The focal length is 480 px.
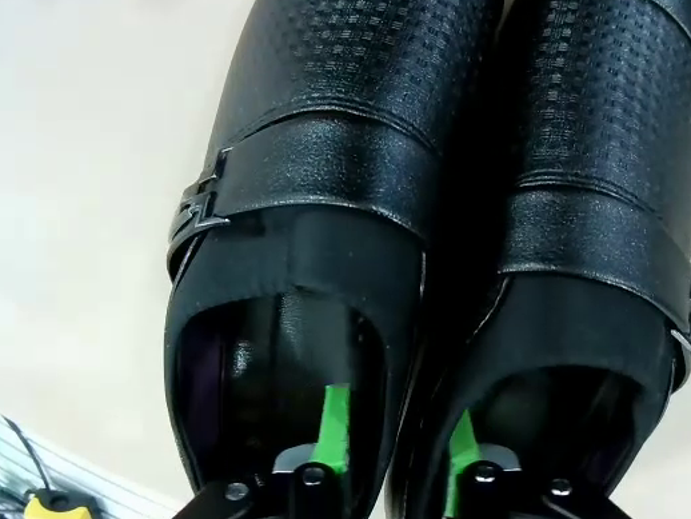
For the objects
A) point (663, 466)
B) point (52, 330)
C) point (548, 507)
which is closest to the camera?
point (548, 507)

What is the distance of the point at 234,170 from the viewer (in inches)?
4.47

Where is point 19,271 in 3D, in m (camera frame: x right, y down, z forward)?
(-0.178, 0.004, 0.222)

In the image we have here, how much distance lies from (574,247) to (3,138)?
264mm

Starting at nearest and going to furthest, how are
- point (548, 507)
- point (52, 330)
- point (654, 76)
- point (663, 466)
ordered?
point (548, 507) < point (654, 76) < point (663, 466) < point (52, 330)

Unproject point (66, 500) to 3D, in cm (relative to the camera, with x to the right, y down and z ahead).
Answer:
(-32.2, 26.4, 43.3)

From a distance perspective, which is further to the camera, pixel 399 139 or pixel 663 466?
pixel 663 466

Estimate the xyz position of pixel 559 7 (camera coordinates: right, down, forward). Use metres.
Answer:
(0.061, -0.075, 0.118)

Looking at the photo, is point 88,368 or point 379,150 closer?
point 379,150

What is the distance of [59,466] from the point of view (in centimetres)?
44.7

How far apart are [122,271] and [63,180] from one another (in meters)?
0.054

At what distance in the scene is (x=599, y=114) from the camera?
0.109m

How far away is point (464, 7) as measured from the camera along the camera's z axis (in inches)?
4.83

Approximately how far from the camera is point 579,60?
113 millimetres

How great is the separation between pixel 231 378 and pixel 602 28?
0.475 ft

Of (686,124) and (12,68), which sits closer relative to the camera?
(686,124)

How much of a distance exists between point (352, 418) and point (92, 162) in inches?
6.52

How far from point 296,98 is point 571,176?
7.0 cm

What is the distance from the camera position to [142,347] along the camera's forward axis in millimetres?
217

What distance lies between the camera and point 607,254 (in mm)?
100

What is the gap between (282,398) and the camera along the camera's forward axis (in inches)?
5.30

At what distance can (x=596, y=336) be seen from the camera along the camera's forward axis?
0.316 ft

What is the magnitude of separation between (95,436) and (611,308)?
0.870 feet
